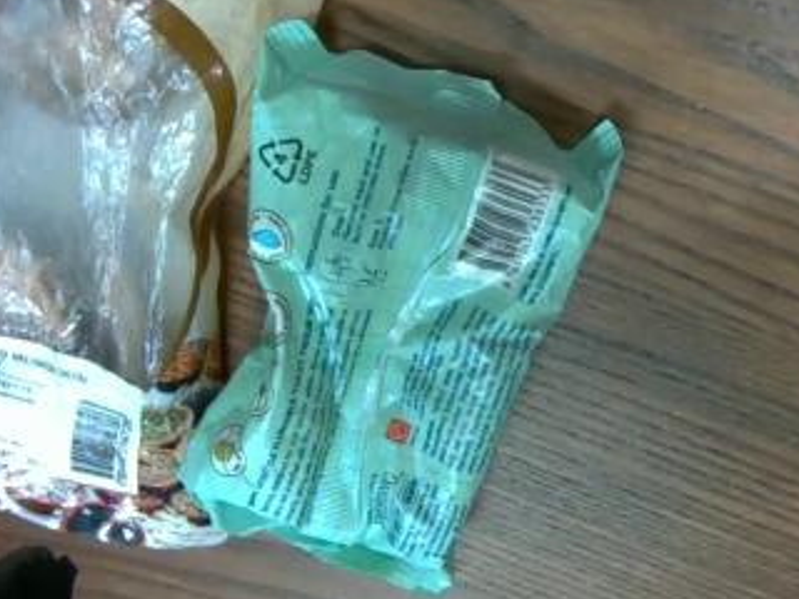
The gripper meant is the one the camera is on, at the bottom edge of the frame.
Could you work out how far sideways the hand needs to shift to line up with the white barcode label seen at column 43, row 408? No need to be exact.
left: 12 cm
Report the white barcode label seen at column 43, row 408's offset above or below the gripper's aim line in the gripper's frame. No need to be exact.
down: 4 cm
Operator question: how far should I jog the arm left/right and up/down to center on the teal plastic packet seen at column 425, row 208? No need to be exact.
left: 2 cm; up: 2 cm
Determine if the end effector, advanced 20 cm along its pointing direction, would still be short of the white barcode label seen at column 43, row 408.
no
